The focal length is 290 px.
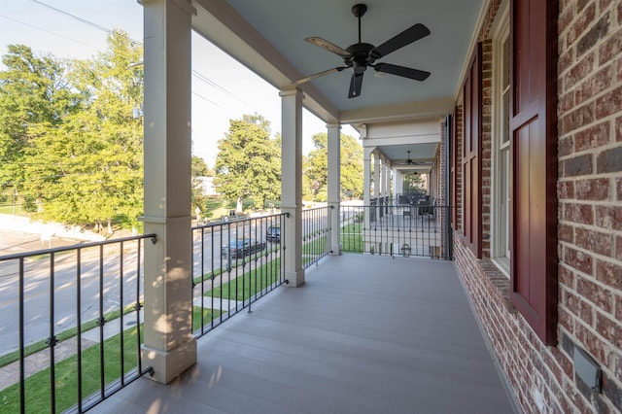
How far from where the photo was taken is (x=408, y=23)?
2.69 metres

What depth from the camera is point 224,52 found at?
2.96 metres

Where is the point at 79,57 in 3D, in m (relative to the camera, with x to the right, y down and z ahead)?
(-8.43, -5.42, 10.38)

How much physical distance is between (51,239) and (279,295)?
34.7 ft

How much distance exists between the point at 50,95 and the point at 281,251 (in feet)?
35.2

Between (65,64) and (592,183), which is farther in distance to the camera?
(65,64)

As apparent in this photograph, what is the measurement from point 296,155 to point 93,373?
3204 mm

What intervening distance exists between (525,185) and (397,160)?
530 inches

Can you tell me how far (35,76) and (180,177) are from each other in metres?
11.6

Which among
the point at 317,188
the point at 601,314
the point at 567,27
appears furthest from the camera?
the point at 317,188

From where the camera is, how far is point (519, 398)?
1.56m

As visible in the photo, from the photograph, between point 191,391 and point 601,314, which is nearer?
point 601,314

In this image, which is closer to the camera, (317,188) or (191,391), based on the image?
(191,391)

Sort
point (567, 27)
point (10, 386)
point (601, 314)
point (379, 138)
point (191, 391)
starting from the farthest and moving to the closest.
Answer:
point (379, 138)
point (10, 386)
point (191, 391)
point (567, 27)
point (601, 314)

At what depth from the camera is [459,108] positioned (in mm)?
4430

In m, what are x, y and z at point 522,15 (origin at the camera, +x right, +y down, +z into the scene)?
(1.06, -0.97, 1.44)

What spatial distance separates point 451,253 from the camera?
509 centimetres

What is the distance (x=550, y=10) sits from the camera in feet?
3.47

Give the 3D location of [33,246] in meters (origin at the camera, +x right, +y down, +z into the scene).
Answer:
(-9.80, 1.39, 10.08)

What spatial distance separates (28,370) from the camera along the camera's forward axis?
315 centimetres

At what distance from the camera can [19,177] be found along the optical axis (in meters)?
8.59

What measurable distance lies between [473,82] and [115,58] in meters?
12.5

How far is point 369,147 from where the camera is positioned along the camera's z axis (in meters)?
7.89
